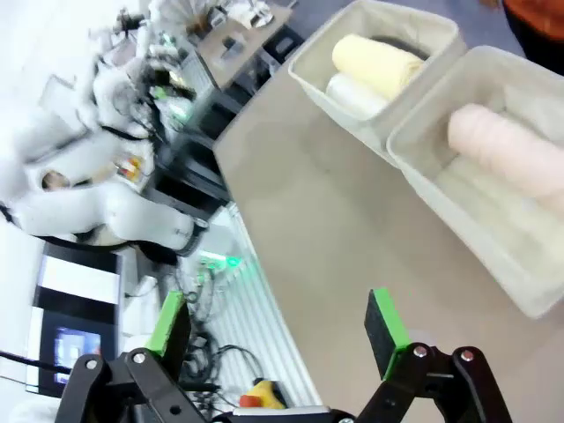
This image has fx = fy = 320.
<question>Checking: how far is the white towel @ <357, 94> from my camera right now in m? Tell me briefly.</question>
<answer>Seen from the camera, the white towel @ <357, 94> lies at a depth of 0.538 m.</answer>
<question>Looking at this photo, what's the depth of point <467, 364> in m? Tell me briefly.</question>
<answer>Relative to the camera, point <467, 364> sits at a depth of 0.081 m.</answer>
<question>How far back from the lens is point <196, 145> in m? Tell me briefly.</question>
<answer>Relative to the camera, point <196, 145> sits at a depth of 2.145 m.</answer>
<question>distance camera point <331, 218>
Give it in m. Tell me briefly.</question>
<answer>Along the camera's viewing axis, point <331, 218> is 0.563 m out.</answer>
<question>Distance of point <280, 326> from the lens in m? Tell me briefly.</question>
<answer>The range from the camera to point <280, 326> is 0.737 m.</answer>
<question>From where the camera is, is point <298, 19> the more distant one compared to point <44, 248>?</question>
<answer>yes</answer>
<question>What's the camera depth reading for point <284, 142> in m? Tell me briefly.</question>
<answer>Point <284, 142> sits 0.740 m from the camera.</answer>
